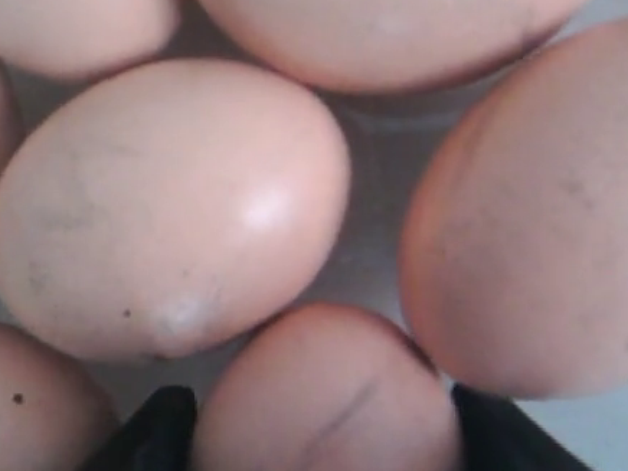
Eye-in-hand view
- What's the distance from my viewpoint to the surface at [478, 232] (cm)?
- Roughly 8.7 centimeters.
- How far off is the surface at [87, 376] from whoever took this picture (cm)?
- Roughly 11.9 centimeters.
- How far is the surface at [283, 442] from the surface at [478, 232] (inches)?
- Roughly 1.4 inches.
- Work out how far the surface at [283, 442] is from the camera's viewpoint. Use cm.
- Roughly 8.9 centimeters.
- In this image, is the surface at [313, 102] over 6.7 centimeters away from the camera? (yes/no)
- Yes.
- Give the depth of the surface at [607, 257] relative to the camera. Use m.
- Roughly 0.081 meters.
